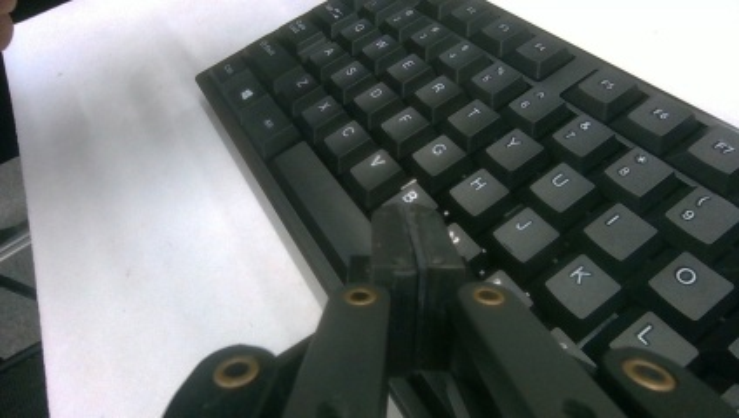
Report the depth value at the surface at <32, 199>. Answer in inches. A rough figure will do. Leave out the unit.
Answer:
7
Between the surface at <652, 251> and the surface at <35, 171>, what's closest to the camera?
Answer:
surface at <652, 251>
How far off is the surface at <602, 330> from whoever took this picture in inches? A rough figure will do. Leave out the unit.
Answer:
4
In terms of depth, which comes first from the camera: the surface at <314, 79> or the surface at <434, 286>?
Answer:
surface at <434, 286>
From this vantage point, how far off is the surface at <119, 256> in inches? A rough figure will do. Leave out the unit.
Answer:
6
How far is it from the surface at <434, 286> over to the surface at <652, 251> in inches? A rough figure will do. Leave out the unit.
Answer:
3
